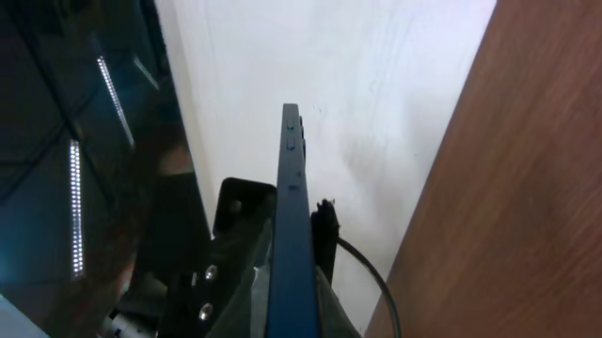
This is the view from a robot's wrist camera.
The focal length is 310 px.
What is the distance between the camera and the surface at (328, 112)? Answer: Roughly 42.2cm
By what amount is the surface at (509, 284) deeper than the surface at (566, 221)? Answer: Roughly 7.4cm
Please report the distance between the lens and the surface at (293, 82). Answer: Roughly 38.5cm
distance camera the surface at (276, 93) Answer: Roughly 38.9cm
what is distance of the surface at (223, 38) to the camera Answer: Roughly 33.5cm
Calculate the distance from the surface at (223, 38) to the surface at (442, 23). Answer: Roughly 26.2cm
